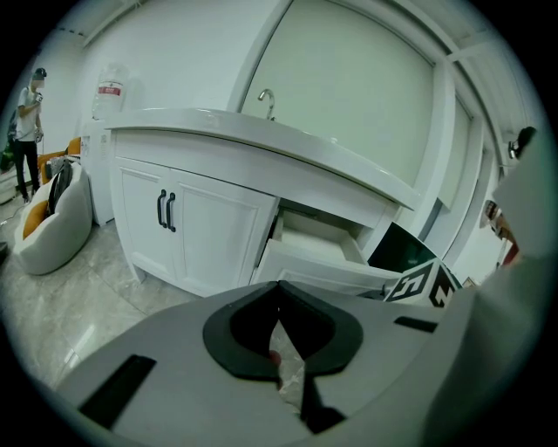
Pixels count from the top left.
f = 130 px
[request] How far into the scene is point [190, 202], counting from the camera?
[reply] Depth: 12.2 inches.
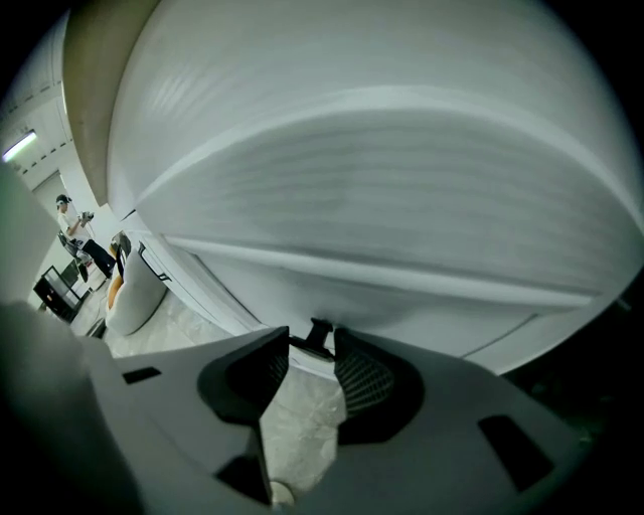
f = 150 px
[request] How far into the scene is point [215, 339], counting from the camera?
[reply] Depth: 24.4 inches.
